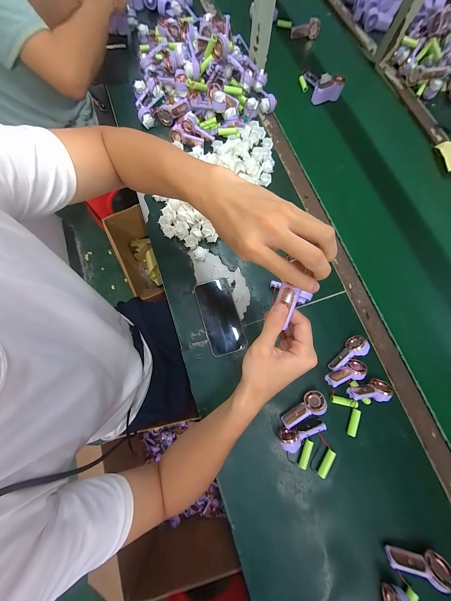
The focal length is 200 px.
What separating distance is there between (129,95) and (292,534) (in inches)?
46.78

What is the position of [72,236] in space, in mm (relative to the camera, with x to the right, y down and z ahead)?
(-974, -411, 1284)

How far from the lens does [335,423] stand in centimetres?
40.7

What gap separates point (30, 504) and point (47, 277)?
0.745ft

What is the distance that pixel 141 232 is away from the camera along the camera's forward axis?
101.2 centimetres

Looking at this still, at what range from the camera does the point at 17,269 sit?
0.215 m

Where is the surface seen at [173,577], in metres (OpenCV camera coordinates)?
(-0.175, 0.924, 0.671)

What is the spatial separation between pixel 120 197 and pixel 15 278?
4.458ft

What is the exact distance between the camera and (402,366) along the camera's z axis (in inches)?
16.75

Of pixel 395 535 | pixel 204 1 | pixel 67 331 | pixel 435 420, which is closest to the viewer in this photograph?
pixel 67 331

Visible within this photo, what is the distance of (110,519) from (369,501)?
0.427 m

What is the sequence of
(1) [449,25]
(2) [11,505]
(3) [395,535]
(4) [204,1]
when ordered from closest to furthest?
(2) [11,505] < (3) [395,535] < (1) [449,25] < (4) [204,1]

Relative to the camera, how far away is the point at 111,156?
270 mm

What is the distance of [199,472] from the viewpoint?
278 mm

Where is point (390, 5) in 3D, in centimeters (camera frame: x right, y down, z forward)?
(53.0, -95.2, 64.8)

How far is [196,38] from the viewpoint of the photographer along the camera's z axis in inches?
20.54

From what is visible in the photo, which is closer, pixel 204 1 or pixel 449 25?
pixel 449 25

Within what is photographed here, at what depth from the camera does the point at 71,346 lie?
0.887ft

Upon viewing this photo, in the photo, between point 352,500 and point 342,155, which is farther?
point 342,155

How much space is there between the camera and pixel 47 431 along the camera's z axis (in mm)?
210

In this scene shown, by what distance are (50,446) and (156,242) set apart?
41.1 centimetres

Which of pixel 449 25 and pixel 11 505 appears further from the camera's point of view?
pixel 449 25

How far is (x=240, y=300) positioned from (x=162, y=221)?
0.270 meters
